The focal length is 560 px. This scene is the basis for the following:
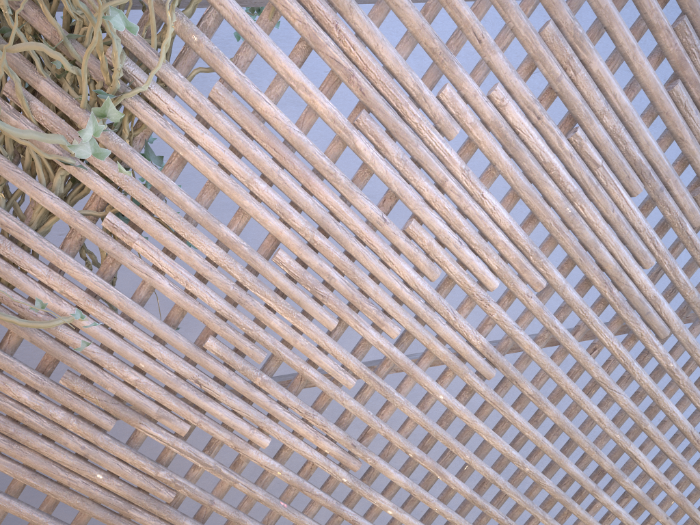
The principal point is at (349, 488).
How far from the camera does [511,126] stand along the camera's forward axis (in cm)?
124

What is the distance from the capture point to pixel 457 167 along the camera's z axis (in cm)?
122

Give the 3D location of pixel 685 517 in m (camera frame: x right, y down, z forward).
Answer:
(2.02, 0.18, 3.39)

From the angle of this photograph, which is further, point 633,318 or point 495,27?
point 495,27

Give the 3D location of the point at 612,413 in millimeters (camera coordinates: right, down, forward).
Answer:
(1411, -401, 3019)

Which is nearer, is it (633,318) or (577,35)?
(577,35)

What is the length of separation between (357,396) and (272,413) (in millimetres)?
236

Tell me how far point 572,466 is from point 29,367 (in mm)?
1397

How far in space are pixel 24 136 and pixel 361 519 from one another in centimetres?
105

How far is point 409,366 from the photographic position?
137cm

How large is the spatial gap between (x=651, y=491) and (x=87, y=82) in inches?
72.2

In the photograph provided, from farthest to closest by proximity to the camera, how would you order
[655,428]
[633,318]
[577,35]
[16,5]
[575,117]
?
[655,428] → [633,318] → [575,117] → [577,35] → [16,5]

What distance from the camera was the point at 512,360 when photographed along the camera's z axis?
2804mm

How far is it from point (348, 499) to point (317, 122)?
167 cm

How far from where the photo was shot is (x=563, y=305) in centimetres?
150

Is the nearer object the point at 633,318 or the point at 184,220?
the point at 184,220

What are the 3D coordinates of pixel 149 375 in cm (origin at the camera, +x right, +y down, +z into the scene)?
(-91, -51, 255)

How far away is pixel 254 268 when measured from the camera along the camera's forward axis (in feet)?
3.92

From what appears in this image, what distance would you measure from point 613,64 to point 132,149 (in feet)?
3.57

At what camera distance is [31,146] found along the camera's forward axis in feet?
3.27

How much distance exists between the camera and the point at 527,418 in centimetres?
295

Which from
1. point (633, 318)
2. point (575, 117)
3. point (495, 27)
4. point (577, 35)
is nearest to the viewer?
point (577, 35)

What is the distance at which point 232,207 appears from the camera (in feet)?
7.65
